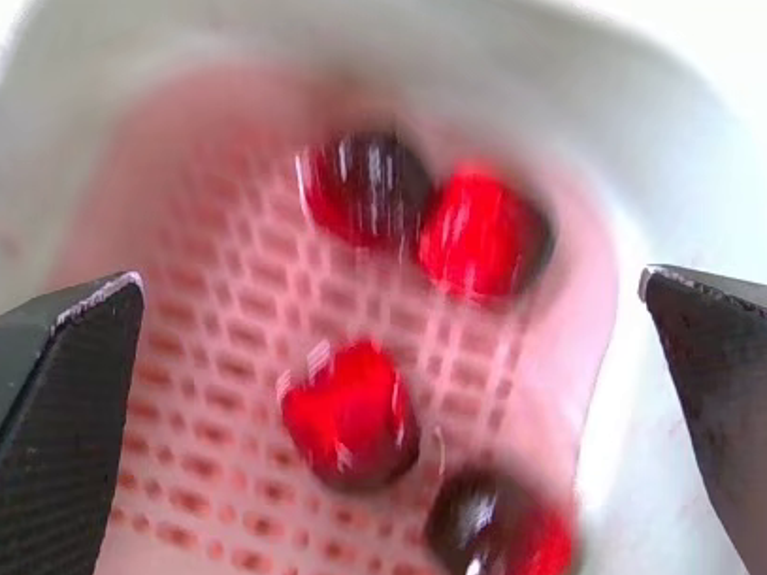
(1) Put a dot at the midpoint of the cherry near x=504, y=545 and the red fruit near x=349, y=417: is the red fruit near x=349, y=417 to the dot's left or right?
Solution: left
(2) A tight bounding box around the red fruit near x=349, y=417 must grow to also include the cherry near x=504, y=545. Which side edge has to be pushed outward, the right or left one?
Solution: right
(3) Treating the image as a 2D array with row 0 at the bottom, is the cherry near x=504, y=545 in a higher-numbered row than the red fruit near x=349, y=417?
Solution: no
